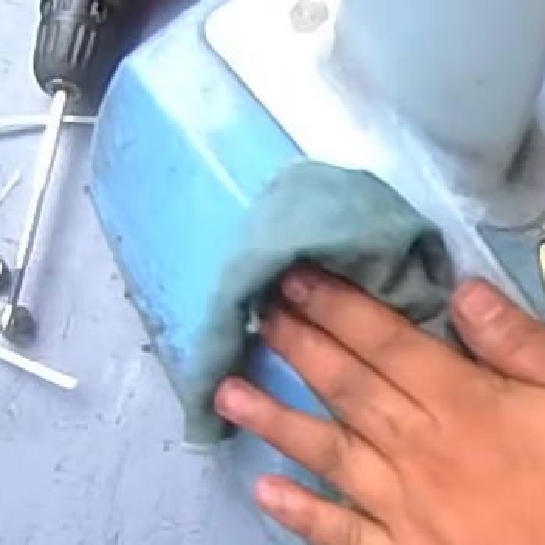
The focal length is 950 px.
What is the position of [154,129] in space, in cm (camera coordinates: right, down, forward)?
(-5.3, -6.4, 42.1)

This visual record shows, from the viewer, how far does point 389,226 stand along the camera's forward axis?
36.3 cm

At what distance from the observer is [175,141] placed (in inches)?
16.29

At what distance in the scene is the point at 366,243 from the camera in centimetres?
35.3

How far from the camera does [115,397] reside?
0.440 m

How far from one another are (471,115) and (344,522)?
161mm

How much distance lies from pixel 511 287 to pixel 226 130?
134 millimetres

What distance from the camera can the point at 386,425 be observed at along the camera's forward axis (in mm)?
357

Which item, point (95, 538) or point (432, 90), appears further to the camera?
point (95, 538)

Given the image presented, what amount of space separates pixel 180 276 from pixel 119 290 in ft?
0.176

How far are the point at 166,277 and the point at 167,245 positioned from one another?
0.014 meters

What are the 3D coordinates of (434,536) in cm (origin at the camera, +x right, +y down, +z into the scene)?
(5.6, 9.2, 34.9)

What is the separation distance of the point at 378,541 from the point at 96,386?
149mm

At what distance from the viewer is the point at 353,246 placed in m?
0.353

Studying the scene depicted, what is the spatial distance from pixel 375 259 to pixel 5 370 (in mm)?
192

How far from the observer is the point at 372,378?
0.363 meters

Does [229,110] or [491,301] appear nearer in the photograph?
[491,301]

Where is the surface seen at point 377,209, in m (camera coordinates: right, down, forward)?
(0.041, -0.025, 0.374)

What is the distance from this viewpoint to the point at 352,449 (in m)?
0.370

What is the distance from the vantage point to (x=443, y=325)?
37.2cm
